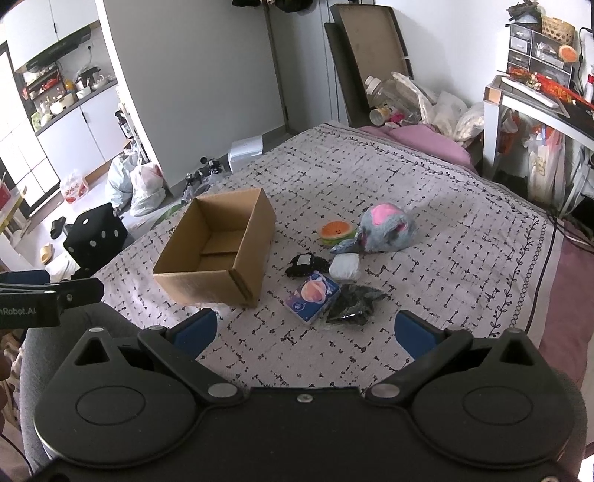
Prompt: From the camera, how far is the point at (450, 187)? In inches, please. Number only.
Response: 21.6

Prompt: Out of the point at (310, 215) and the point at (100, 292), which one is the farther away?
Response: point at (310, 215)

Prompt: What's the depth of the point at (412, 162) in this frame? In inches, please. Number only.
Response: 24.9

Prompt: how far away is the point at (462, 375) from the camera in this shot
In inches, please. Number only.
Response: 2.2

Prompt: From this vantage point, how far off is the point at (205, 289)? In inches, please. Number only.
Response: 15.6

Prompt: Taking 60 in as the threshold, is the point at (380, 112) beyond it from the camera? (yes/no)
Response: No.

